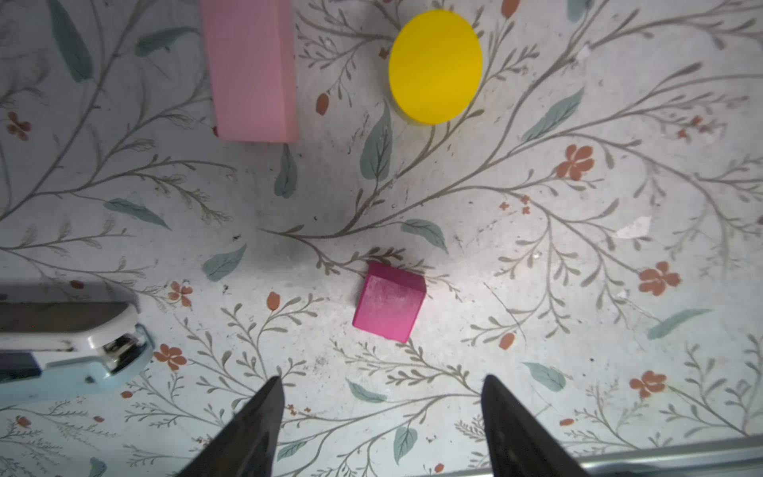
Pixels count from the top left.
how far the cube at (390, 303) from gripper fingers
No need to be exact.
4 centimetres from the fingertips.
